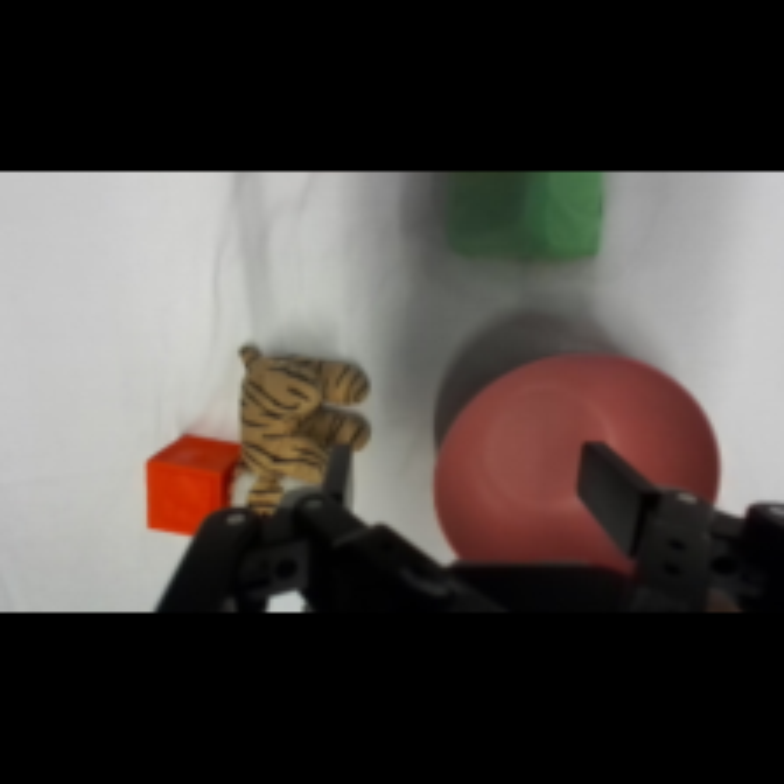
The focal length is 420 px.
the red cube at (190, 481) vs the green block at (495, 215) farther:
red cube
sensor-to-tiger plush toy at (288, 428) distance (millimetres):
282
